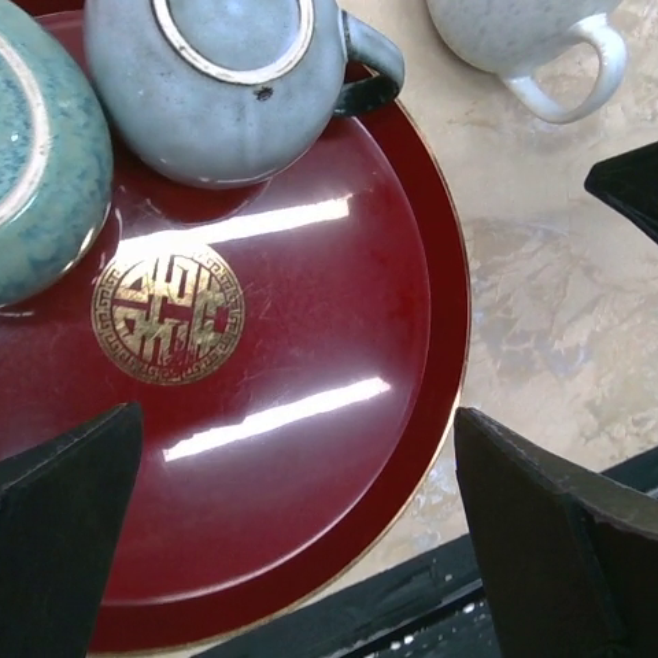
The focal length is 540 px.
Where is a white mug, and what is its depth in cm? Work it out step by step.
Pixel: (506, 37)
Edge pixels: (465, 61), (625, 61)
Size in the image = 625 - 465 = 160 px
True size ≈ 8.3 cm
Depth = focal length * true size / size in the image = 540 * 8.3 / 160 = 28.0 cm
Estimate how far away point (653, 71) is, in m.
0.357
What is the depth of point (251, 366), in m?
0.266
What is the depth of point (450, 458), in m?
0.311
